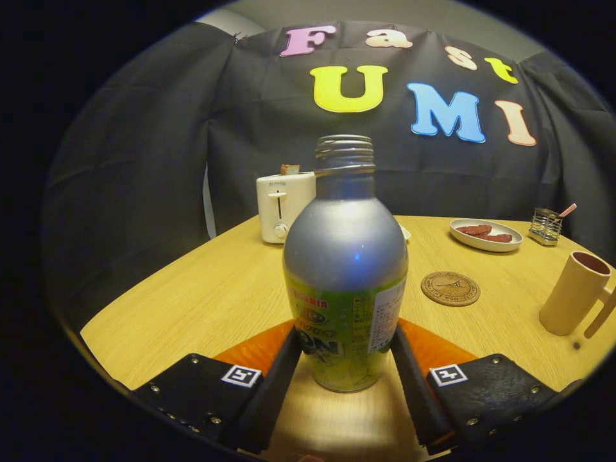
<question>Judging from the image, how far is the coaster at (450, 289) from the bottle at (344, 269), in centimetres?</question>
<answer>23.8 centimetres</answer>
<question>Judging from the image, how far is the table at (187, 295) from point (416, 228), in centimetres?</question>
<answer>52.7 centimetres</answer>
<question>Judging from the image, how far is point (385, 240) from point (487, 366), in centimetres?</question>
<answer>8.4 centimetres</answer>
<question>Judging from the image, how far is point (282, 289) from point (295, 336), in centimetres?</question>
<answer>16.3 centimetres</answer>
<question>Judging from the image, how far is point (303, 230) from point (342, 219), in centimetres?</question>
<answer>1.8 centimetres</answer>
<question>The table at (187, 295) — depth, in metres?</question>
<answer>0.267 metres</answer>
